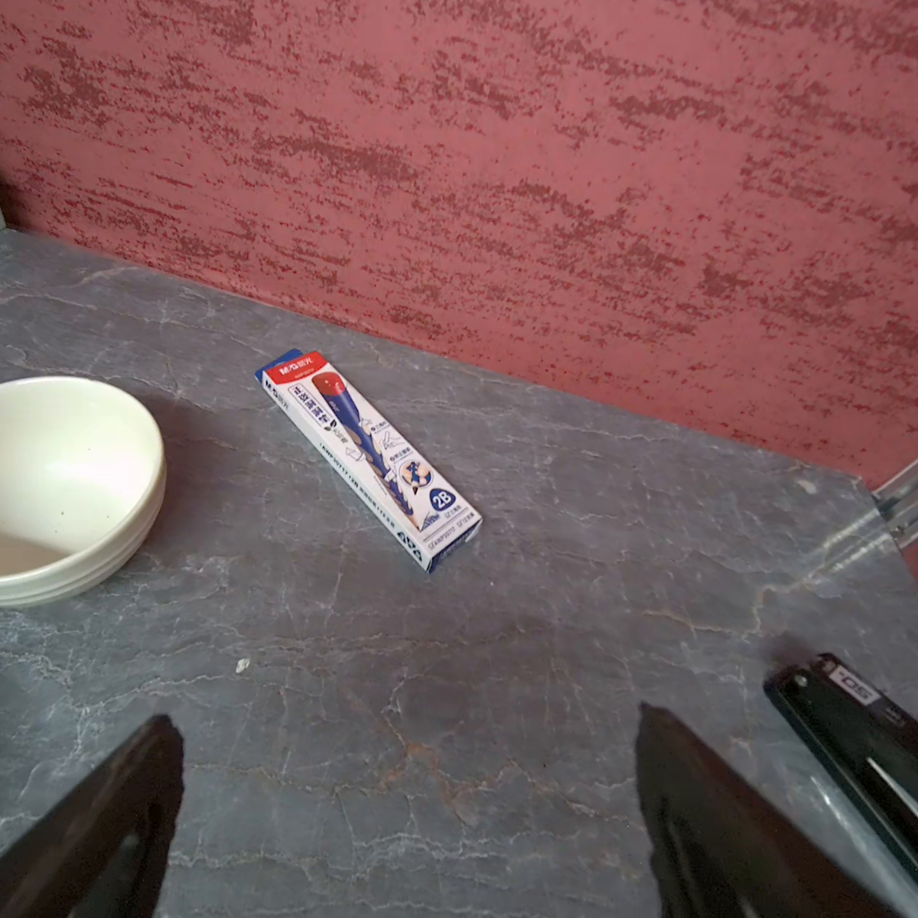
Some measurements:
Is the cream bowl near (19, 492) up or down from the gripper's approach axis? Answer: It's down.
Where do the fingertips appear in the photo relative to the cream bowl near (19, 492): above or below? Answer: The fingertips appear below the cream bowl near (19, 492) in the photo.
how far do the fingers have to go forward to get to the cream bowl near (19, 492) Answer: Approximately 0.176 metres.
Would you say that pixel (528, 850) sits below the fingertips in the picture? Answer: Yes.
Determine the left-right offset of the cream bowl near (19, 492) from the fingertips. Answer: That's 0.209 metres left.
